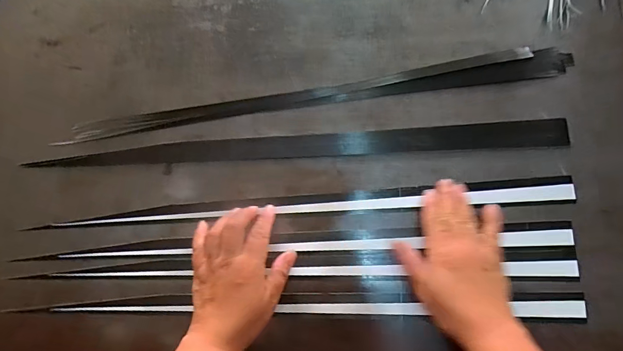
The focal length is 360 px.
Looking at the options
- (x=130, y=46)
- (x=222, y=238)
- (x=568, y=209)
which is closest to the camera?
(x=222, y=238)

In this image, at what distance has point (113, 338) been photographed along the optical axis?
419mm

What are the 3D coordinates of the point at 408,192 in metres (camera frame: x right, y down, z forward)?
(0.113, 0.019, 0.417)

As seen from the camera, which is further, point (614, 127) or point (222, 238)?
point (614, 127)

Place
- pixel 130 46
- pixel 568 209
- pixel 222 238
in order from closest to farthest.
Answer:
1. pixel 222 238
2. pixel 568 209
3. pixel 130 46

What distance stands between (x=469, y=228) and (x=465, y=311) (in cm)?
8.9

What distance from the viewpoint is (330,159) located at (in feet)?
1.430

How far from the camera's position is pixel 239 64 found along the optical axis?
0.454 metres

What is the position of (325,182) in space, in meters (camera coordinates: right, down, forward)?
(0.017, 0.009, 0.424)

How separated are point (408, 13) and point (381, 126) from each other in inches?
6.06

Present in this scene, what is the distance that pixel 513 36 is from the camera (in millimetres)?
452

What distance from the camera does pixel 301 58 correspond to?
0.454 m

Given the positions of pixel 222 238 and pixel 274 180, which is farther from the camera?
pixel 274 180

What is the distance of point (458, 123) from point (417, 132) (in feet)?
0.162

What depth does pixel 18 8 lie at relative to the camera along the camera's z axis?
45.5 centimetres

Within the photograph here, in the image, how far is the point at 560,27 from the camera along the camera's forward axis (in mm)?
450

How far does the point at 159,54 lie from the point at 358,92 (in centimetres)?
25.8

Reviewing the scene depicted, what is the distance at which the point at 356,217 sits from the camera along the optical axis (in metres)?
0.414

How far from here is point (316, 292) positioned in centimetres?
39.4

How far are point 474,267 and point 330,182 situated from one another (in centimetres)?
17.4

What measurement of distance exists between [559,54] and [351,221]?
331 mm

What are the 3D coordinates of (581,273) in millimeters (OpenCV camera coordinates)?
(297, 108, 396)
